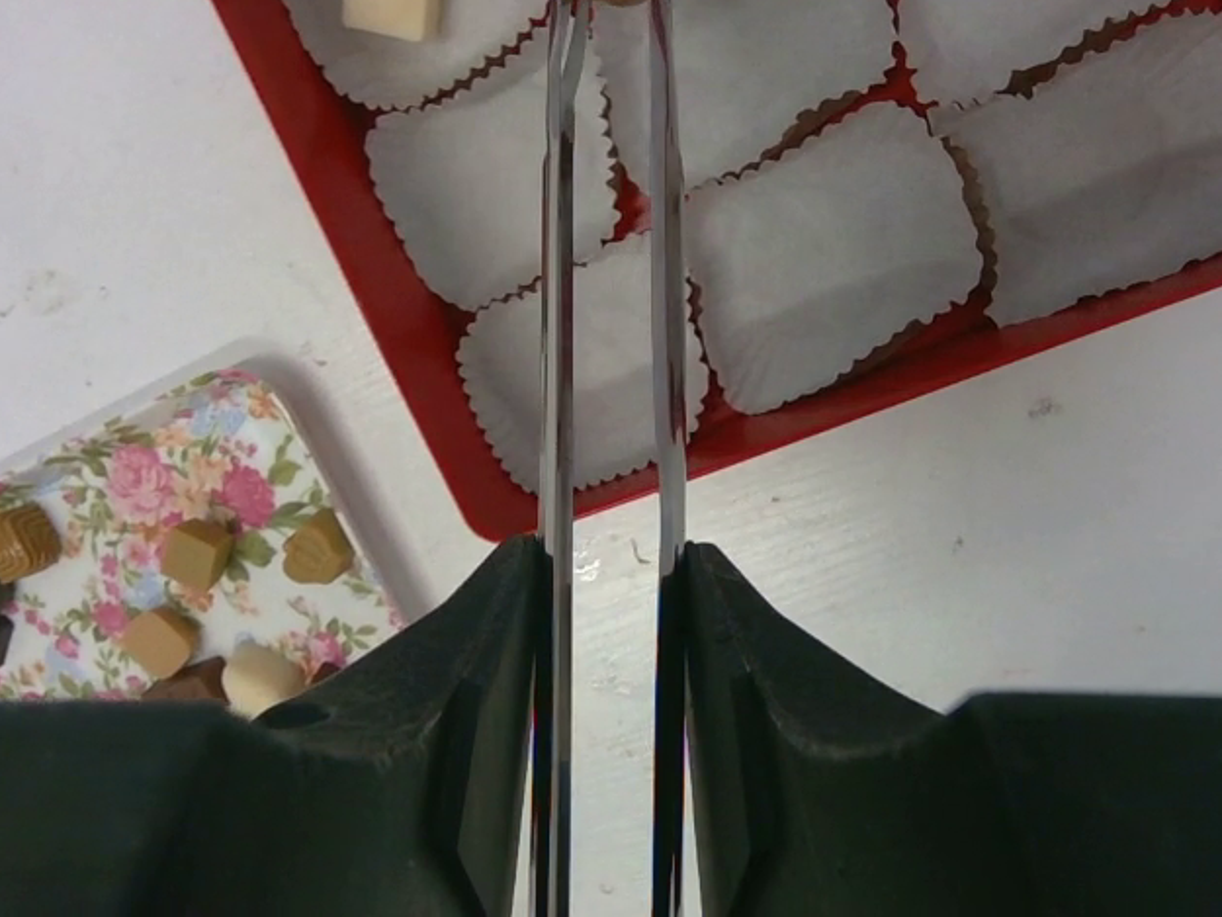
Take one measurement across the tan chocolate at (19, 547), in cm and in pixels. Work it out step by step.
Physical size ≈ 2.8 cm
Endpoints: (5, 510), (30, 573)
Apparent size = √((30 - 5)² + (573 - 510)²) = 68 px
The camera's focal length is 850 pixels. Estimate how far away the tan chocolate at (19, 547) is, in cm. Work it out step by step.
Depth = focal length × physical size / apparent size = 850 × 2.8 / 68 = 35.0 cm
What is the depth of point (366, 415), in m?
0.319
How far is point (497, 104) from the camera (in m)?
0.266
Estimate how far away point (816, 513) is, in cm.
29.7
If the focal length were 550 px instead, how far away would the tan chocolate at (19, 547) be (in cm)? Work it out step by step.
Depth = focal length × physical size / apparent size = 550 × 2.8 / 68 = 22.6 cm
